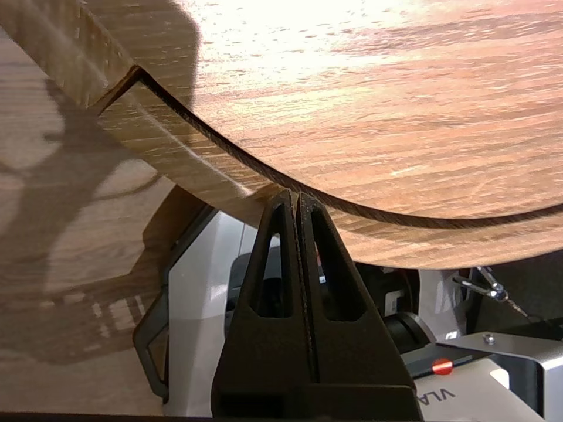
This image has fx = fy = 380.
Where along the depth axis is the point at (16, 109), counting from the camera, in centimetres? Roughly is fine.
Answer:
around 65 centimetres
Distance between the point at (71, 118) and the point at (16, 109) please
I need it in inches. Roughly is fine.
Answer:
around 4 inches
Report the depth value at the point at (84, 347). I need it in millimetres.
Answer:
around 859 millimetres
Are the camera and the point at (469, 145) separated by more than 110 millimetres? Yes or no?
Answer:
yes
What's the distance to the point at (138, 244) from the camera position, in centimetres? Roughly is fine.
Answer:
around 80 centimetres
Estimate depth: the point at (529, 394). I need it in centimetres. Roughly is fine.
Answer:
around 38 centimetres
